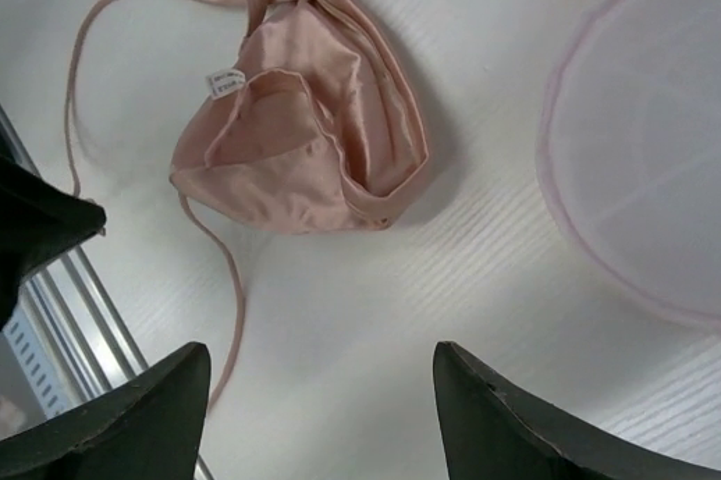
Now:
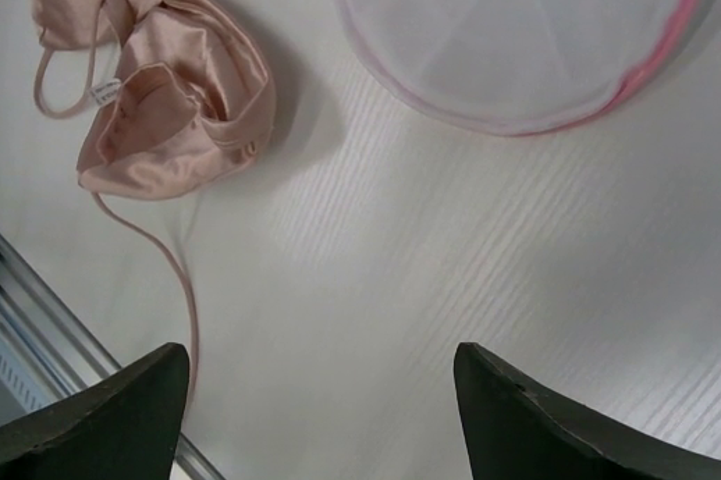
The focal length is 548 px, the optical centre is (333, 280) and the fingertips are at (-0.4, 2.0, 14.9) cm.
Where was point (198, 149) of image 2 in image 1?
[320, 195]
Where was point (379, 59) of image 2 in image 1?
[559, 190]
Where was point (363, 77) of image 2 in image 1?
[521, 185]
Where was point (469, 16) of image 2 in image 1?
[672, 185]
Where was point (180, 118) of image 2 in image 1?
[295, 136]
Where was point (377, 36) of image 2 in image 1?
[565, 164]
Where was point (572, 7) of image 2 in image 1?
out of view
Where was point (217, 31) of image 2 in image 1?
[372, 62]
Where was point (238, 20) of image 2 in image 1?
[401, 61]
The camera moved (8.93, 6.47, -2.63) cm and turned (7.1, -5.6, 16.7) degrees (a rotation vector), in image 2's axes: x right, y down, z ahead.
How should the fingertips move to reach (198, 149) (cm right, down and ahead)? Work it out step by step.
In image 1: (320, 195)
Lens distortion: small
Without the rotation = (320, 195) rotated by (-7.1, 5.6, -16.7) degrees = (359, 262)
Shift in x = 359 − 198 = 161 px
Pixels from centre = 359 − 333 = 26 px
Depth = (focal length × move right − pixels from centre × move ahead) ÷ shift = (548 × 8.93 − 26 × (-2.63)) ÷ 161 = (4893.64 − (-68.38)) ÷ 161 = 4962.02 ÷ 161 = 30.8 cm
Right of the camera = (x − centre x) × depth ÷ focal length = (198 − 333) × 30.8 ÷ 548 = -7.6 cm
Down from the camera = (y − centre y) × depth ÷ focal length = (149 − 280) × 30.8 ÷ 548 = -7.4 cm
From the fingertips = (right, down, depth) − fingertips = (-7.6, -7.4, 30.8) − (-0.4, 2.0, 14.9) = (-7.2, -9.4, 15.9) cm
Would the fingertips close on that exact spot? no
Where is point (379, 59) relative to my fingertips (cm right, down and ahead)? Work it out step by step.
In image 1: (559, 190)
Lens distortion: small
Without the rotation = (559, 190) rotated by (-7.1, 5.6, -16.7) degrees = (591, 185)
Shift in x = 591 − 379 = 212 px
Pixels from centre = 591 − 333 = 258 px
Depth = (focal length × move right − pixels from centre × move ahead) ÷ shift = (548 × 8.93 − 258 × (-2.63)) ÷ 212 = (4893.64 − (-678.54)) ÷ 212 = 5572.18 ÷ 212 = 26.3 cm
Right of the camera = (x − centre x) × depth ÷ focal length = (379 − 333) × 26.3 ÷ 548 = 2.2 cm
Down from the camera = (y − centre y) × depth ÷ focal length = (59 − 280) × 26.3 ÷ 548 = -10.6 cm
From the fingertips = (right, down, depth) − fingertips = (2.2, -10.6, 26.3) − (-0.4, 2.0, 14.9) = (2.6, -12.6, 11.4) cm
Would the fingertips close on that exact spot? no
